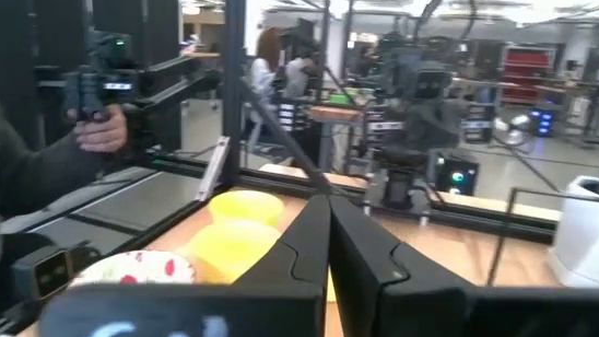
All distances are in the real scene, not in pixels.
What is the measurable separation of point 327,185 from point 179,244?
0.329 metres

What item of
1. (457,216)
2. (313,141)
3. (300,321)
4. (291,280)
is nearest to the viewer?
(300,321)

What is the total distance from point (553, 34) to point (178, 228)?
14.719 feet

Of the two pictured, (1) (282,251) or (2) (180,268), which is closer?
(1) (282,251)

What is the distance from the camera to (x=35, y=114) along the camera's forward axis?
2.430m

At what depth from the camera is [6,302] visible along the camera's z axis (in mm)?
440

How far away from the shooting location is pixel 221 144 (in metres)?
0.835

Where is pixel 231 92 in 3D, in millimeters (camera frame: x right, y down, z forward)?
(-154, -171, 800)

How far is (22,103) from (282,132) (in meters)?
2.405

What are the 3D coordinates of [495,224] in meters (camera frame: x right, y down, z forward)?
(0.366, 0.105, 0.677)

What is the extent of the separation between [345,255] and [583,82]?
483.7cm

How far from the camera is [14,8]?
2139mm

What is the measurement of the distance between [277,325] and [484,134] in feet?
1.844

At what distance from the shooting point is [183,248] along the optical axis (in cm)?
57.9

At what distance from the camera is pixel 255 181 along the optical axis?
85.1cm

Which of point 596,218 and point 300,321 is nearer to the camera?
point 300,321

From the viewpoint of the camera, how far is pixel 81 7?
250.4cm

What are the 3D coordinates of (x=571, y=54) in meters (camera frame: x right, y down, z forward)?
(2.848, -1.199, 3.753)

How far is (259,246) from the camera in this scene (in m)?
0.543

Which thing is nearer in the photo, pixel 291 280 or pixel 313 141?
pixel 291 280

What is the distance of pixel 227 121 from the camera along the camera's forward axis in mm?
824

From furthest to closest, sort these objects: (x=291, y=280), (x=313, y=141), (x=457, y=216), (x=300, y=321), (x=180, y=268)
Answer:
(x=313, y=141), (x=457, y=216), (x=180, y=268), (x=291, y=280), (x=300, y=321)

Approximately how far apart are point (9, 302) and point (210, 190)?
0.410m
